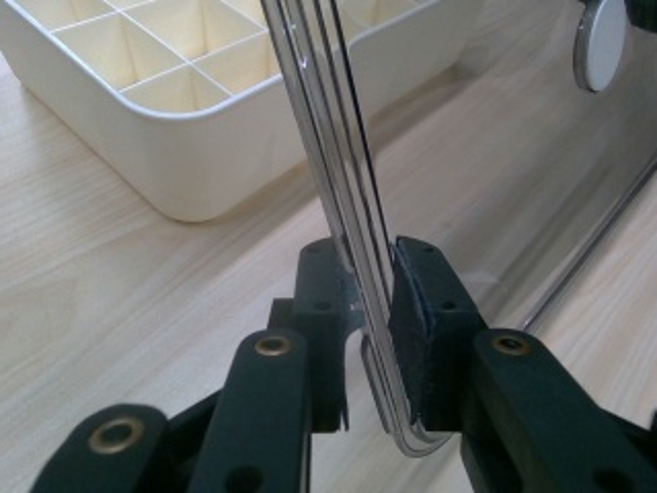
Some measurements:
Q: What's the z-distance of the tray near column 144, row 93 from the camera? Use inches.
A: I'd say 8.9 inches.
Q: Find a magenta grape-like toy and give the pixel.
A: I can't tell, because I don't see any magenta grape-like toy.
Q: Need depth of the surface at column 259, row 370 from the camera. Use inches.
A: Around 2.6 inches.
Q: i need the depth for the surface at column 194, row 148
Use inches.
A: About 7.4 inches.
